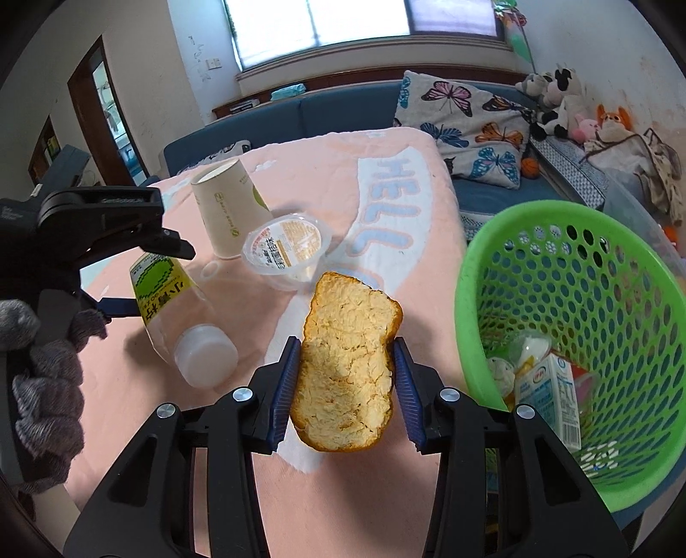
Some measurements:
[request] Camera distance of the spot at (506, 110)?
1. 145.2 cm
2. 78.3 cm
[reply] 2
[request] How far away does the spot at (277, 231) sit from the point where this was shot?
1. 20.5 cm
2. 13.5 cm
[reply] 1
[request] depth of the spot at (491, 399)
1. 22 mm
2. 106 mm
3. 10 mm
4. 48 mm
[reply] 2
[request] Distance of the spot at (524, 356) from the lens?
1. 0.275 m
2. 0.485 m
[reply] 1
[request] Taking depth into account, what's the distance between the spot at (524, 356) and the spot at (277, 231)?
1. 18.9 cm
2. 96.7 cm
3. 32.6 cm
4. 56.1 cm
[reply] 3
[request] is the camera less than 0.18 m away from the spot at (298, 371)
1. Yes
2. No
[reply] 1
